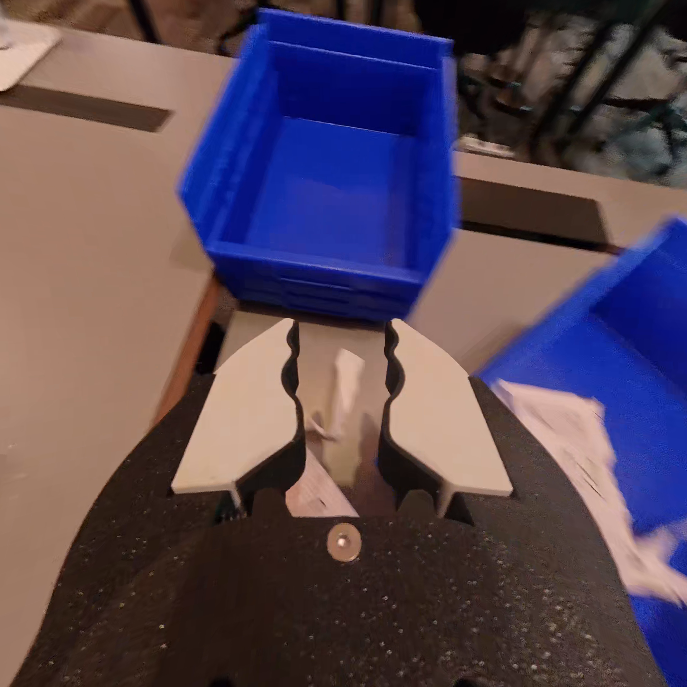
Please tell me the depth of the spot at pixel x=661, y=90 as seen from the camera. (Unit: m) 2.152
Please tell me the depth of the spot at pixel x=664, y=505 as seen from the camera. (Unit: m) 0.235
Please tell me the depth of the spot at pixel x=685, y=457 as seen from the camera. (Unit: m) 0.253
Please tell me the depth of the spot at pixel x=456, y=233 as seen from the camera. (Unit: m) 0.434
